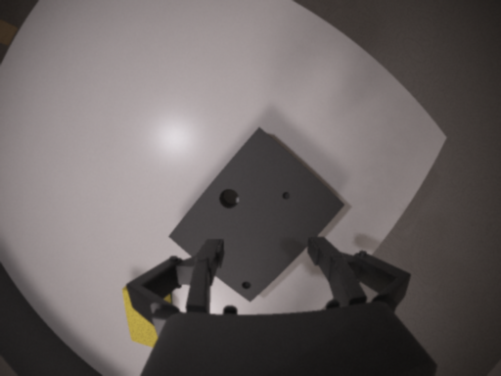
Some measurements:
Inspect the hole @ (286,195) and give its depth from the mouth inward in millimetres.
6

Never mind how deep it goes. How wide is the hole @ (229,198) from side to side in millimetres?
21

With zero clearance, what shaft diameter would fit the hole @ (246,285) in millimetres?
11

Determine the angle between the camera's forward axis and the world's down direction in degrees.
6

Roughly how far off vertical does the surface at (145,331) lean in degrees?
90

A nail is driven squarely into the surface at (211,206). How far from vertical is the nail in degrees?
0

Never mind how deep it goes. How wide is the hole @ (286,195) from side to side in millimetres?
8

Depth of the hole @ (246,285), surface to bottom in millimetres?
8

